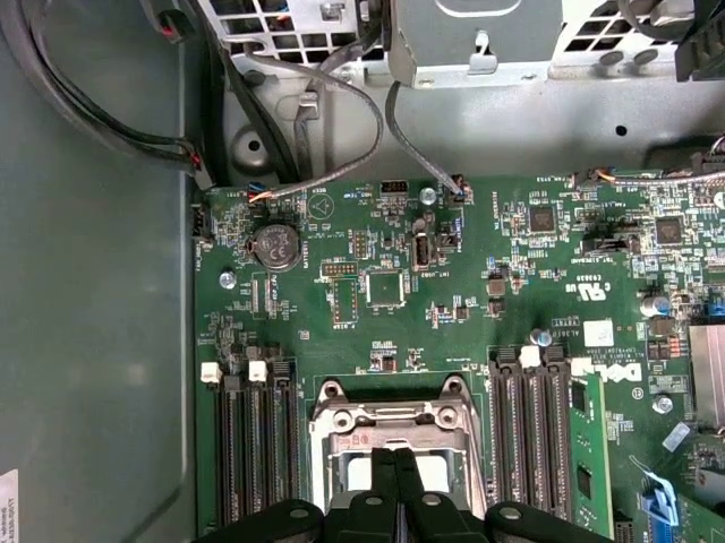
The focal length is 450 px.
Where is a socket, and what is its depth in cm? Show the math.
Location: (391, 422)
Edge pixels: (310, 452), (480, 445)
Size in the image = √((480 − 310)² + (452 − 445)²) = 170 px
Physical size ≈ 7.5 cm
Distance = focal length × physical size / size in the image = 450 × 7.5 / 170 = 19.9 cm
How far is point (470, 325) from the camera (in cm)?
20.4
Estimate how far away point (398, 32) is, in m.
0.13
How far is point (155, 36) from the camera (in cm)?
18.3
